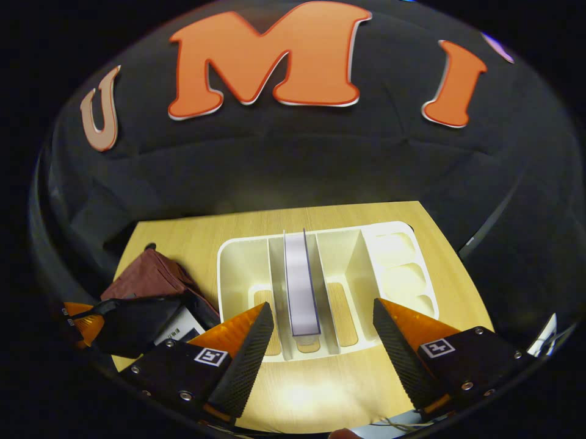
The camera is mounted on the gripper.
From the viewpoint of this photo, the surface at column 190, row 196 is 51 cm away.
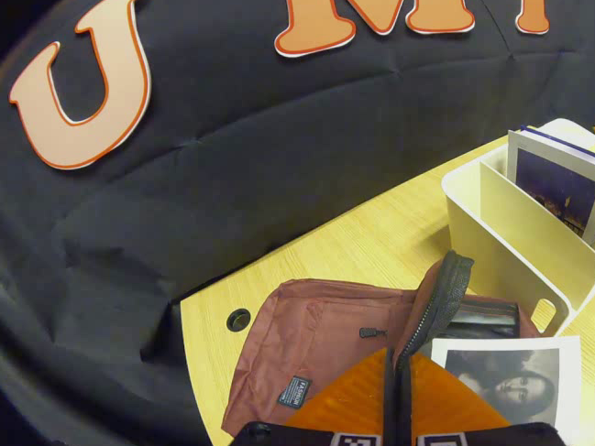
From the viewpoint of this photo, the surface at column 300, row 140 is 47 cm away.
